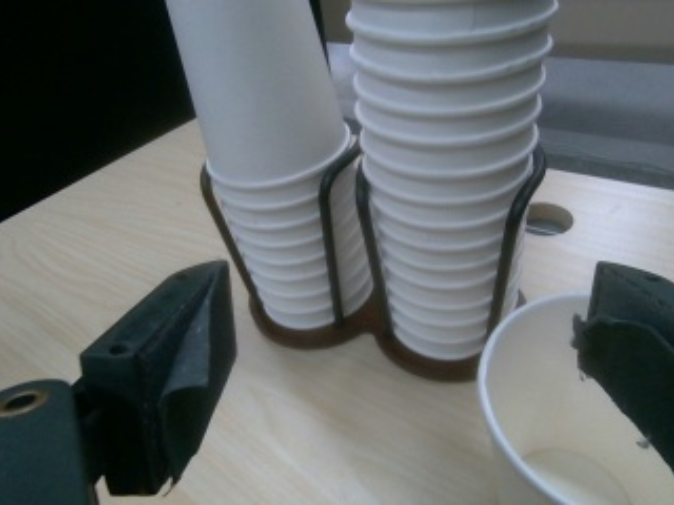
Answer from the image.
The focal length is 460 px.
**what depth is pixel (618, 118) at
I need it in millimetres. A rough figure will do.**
1600 mm.

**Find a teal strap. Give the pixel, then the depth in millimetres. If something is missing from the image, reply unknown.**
unknown

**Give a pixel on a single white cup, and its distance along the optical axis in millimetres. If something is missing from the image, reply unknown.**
(552, 442), 236 mm

